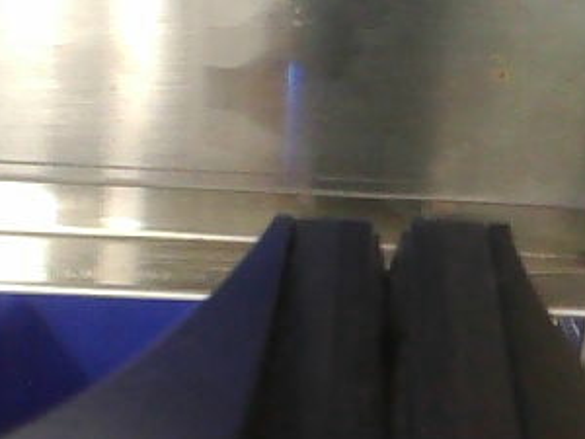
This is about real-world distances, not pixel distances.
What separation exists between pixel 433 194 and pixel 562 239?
0.167 feet

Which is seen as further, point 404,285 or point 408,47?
point 408,47

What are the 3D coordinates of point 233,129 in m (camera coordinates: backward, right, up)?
(-0.245, -0.015, 0.023)

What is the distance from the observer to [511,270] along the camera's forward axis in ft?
0.33

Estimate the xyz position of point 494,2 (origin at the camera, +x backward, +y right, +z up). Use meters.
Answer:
(-0.222, 0.048, 0.051)

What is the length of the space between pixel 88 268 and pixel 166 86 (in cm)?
5.2

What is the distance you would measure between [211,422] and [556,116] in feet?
0.58

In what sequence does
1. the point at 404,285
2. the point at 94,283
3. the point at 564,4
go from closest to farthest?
the point at 404,285 → the point at 564,4 → the point at 94,283

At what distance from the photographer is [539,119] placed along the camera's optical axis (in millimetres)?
234

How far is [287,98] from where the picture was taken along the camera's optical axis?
9.43 inches

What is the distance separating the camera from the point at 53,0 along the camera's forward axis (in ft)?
0.76

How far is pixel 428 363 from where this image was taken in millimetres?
85

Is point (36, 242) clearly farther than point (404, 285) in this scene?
Yes

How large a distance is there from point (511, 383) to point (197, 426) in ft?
0.09

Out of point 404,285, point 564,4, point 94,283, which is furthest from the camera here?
point 94,283

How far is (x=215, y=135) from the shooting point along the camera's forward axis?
246 mm

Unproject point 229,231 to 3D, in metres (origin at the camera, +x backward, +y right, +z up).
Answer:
(-0.254, -0.016, -0.003)

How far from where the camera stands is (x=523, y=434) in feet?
0.25

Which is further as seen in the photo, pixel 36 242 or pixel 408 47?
pixel 36 242

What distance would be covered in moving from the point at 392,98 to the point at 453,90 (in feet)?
0.05

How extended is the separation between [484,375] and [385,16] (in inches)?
6.18

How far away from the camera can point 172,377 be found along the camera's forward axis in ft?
0.27

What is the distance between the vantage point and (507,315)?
0.09 metres
